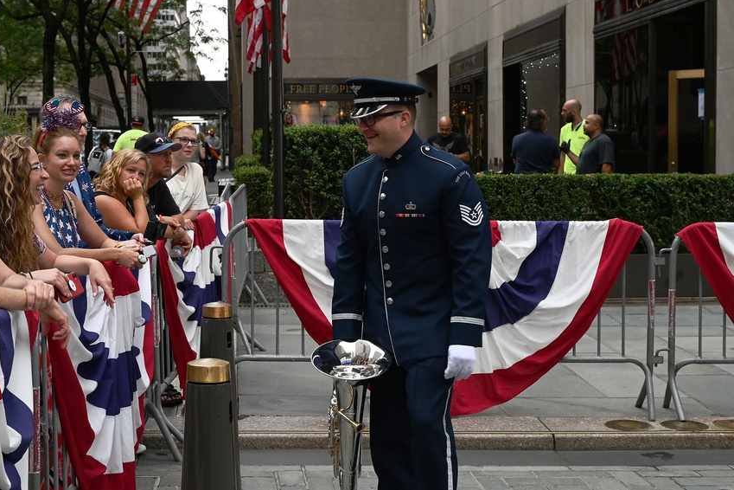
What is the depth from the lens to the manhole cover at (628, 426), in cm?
680.9
